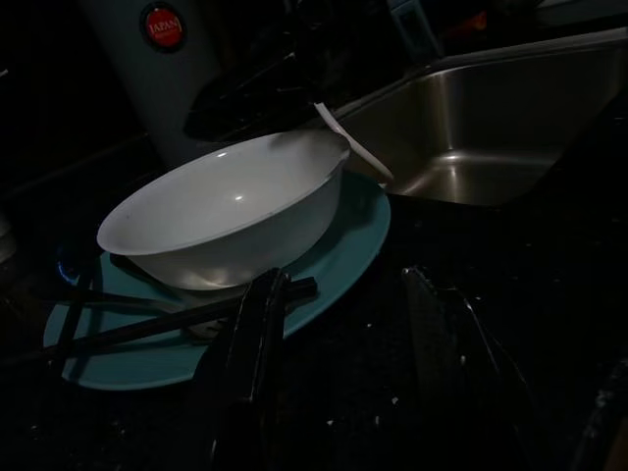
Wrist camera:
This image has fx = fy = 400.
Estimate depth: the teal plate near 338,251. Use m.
0.223 m
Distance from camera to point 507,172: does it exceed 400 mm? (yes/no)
yes
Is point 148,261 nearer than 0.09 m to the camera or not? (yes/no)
no
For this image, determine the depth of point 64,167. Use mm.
496 mm
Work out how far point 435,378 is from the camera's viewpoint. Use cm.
8.5 cm
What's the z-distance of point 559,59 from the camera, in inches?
18.5 in
